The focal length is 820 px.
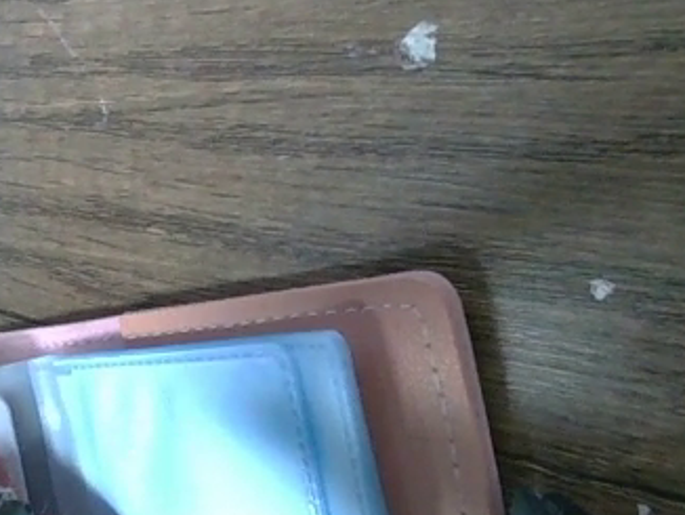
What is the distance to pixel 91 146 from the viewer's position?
134mm

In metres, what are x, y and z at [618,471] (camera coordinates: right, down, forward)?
(0.030, 0.024, 0.094)

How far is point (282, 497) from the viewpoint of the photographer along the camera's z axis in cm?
10.9

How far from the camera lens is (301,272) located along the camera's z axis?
11.4cm

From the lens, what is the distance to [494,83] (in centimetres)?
9.5

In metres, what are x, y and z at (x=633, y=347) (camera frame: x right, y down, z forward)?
(0.031, 0.010, 0.092)

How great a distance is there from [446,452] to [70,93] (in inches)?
3.36

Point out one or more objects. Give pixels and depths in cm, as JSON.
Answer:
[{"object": "open card holder", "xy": [421, 354], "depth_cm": 9.9}]

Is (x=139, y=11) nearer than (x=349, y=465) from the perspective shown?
No

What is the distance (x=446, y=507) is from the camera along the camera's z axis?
10.0cm

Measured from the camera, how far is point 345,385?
3.98 inches

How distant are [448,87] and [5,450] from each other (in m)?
0.108

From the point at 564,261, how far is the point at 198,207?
0.180 feet

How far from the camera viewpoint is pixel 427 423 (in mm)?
100

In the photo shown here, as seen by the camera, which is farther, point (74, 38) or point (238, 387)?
point (74, 38)

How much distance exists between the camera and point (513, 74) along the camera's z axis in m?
0.094

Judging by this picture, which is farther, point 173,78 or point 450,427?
point 173,78

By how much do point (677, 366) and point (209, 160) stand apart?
0.068m
